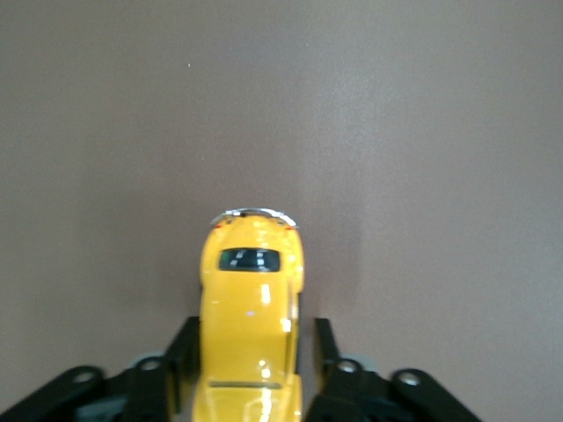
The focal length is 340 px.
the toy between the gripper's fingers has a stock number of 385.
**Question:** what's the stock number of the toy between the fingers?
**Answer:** its stock number is 385.

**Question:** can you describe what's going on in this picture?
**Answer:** a shiny yellow toy car sits between two black gripper fingers at the bottom of the view. the rest of the photo is a plain greyish surface with some soft shadows and a few tiny specks.

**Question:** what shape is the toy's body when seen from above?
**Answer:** long with rounded ends

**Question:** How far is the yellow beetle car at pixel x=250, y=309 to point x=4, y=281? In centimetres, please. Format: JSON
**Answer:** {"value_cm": 13}

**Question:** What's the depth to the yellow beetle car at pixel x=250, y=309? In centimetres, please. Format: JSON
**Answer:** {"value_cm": 13}

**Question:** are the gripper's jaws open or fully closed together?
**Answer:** they're apart, with one on each side of the toy.

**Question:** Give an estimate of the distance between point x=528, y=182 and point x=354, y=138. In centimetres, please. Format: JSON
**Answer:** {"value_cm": 10}

